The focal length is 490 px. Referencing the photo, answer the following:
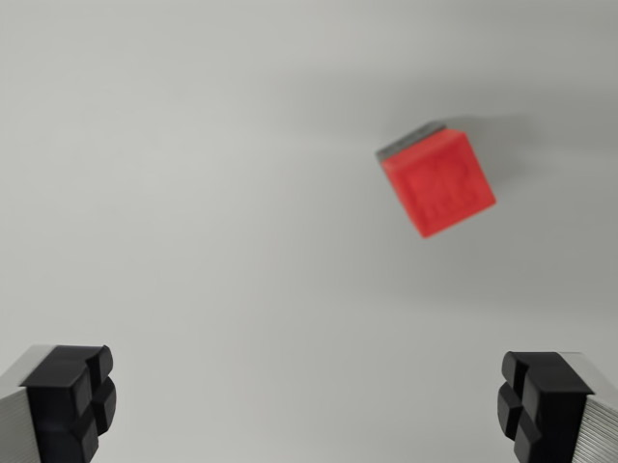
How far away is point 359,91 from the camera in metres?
0.418

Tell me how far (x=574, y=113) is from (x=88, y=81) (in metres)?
0.430

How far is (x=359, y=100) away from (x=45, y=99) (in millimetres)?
282

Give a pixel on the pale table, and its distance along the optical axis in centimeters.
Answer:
(194,193), 44.2 centimeters

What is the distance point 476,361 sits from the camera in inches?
18.63

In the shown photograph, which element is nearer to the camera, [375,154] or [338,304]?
[375,154]

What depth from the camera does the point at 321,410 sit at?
49.1cm

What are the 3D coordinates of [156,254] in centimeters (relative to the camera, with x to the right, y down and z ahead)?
(-15.4, 2.5, 45.6)

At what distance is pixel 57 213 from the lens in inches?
17.68

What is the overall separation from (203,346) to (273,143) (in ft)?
0.709

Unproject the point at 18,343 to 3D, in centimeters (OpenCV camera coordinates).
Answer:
(-30.6, 11.9, 48.2)

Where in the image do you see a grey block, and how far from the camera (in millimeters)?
(413, 141), 377 millimeters

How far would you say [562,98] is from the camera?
41.3 cm

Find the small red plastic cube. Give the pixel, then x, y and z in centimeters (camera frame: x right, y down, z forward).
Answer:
(438,183), at (8.5, -3.1, 33.2)

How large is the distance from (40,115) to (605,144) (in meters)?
0.509

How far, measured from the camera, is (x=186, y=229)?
1.476 ft

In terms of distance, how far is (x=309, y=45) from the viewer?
0.410 metres

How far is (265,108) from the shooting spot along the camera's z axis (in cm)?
42.4

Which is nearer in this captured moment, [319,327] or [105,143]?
[105,143]
